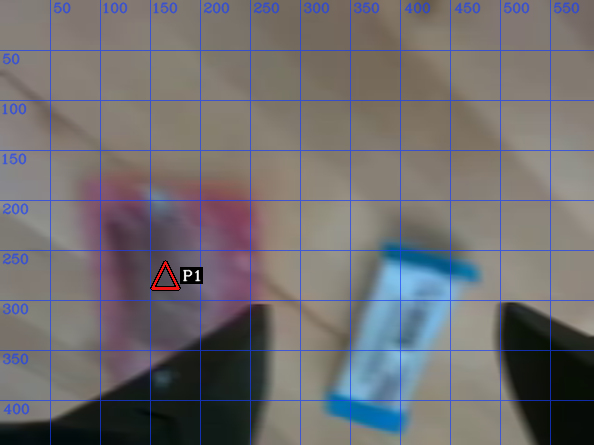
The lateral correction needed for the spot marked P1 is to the left.
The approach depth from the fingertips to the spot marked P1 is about 59 millimeters.
